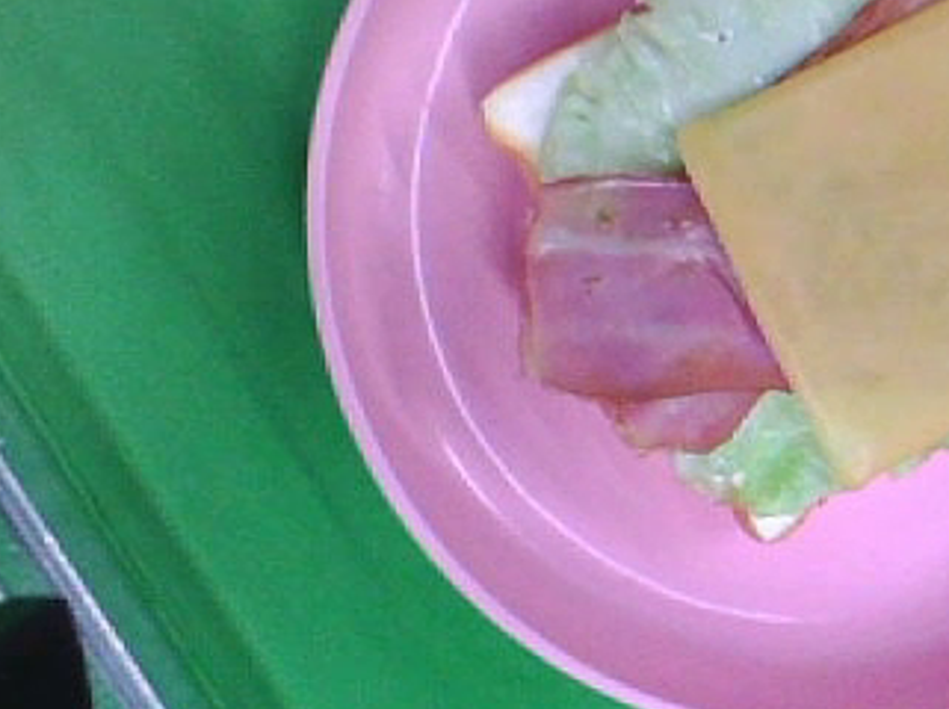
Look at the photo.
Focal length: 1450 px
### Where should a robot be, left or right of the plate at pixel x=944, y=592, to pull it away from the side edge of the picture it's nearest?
left

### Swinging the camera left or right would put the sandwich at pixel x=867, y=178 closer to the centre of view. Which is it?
right

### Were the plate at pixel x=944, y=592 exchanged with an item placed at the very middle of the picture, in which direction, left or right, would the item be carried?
right

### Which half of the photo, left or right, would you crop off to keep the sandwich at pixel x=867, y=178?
left

